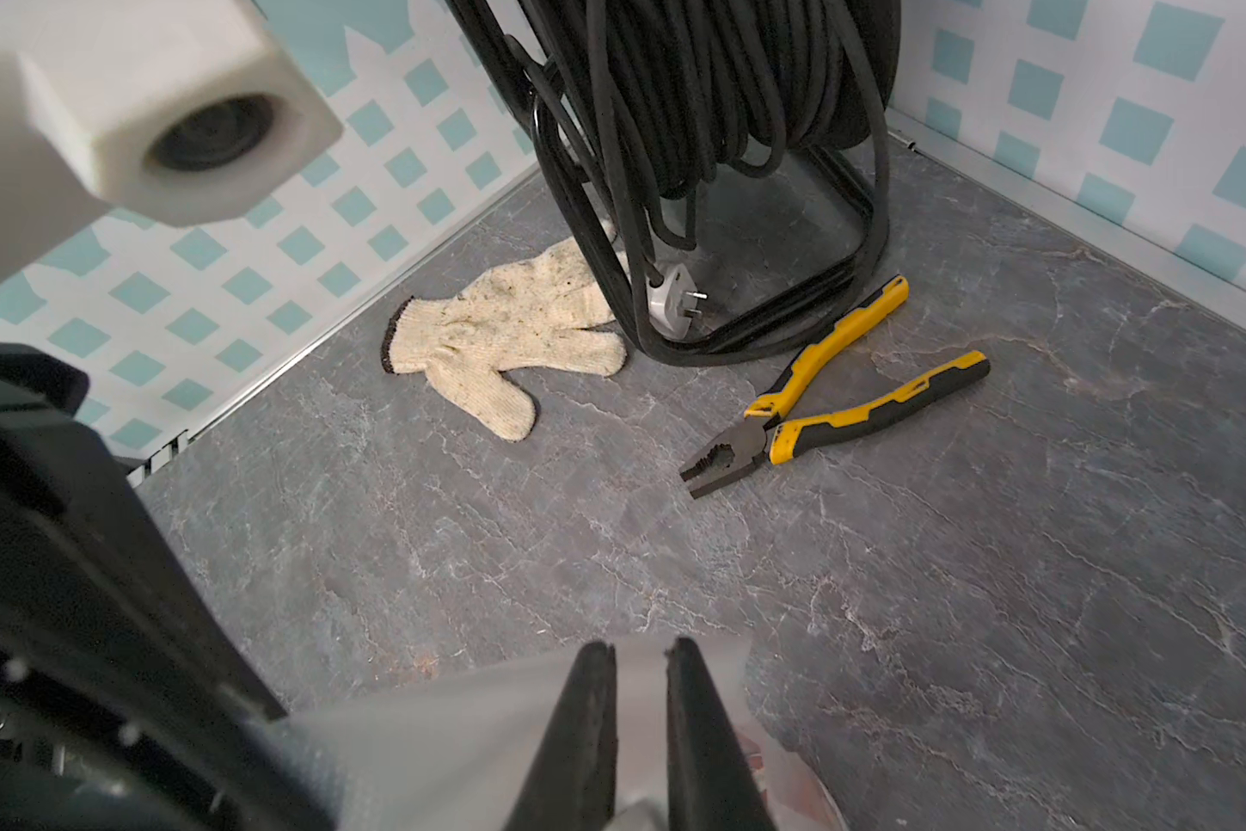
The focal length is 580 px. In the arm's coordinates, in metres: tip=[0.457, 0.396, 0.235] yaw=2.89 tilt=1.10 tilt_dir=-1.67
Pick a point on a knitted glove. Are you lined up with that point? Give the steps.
Knitted glove: pixel (519, 318)
Where the gripper would land if lowered vertically: (779, 760)
Error right in the picture ≈ -0.163 m
Error up in the picture ≈ 0.267 m
Picture right, in the arm's axes = (cos(yaw), sin(yaw)) = (cos(2.89), sin(2.89)) = (-0.969, 0.249)
Picture up, in the arm's axes = (-sin(yaw), cos(yaw)) = (-0.249, -0.969)
Move = error right · picture right + error up · picture up = -0.163 · (-0.969, 0.249) + 0.267 · (-0.249, -0.969) = (0.091, -0.299) m
Goal = tip + move = (0.457, 0.396) + (0.091, -0.299) = (0.548, 0.097) m
Length of the move = √(0.091² + (-0.299)²) = 0.313 m
Lined up (within 0.02 m)? 0.313 ≥ 0.02, so no
